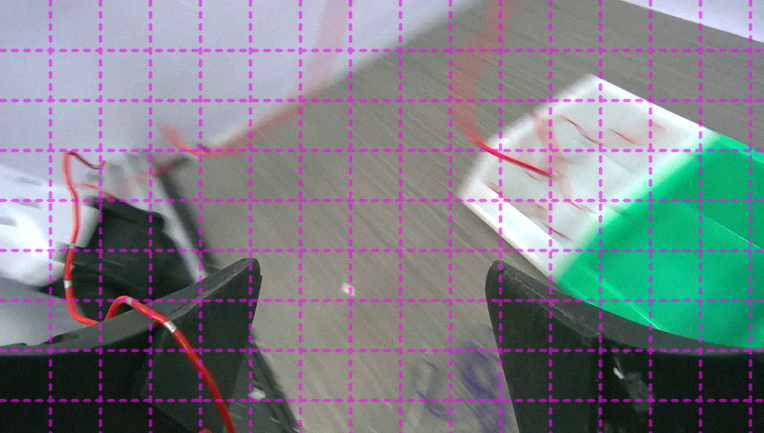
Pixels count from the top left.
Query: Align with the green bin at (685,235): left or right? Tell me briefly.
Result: Right, as far as I can tell.
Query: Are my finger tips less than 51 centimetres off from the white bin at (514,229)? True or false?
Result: true
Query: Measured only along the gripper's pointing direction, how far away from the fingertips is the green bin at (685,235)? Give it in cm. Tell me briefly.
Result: It's 13.9 centimetres.
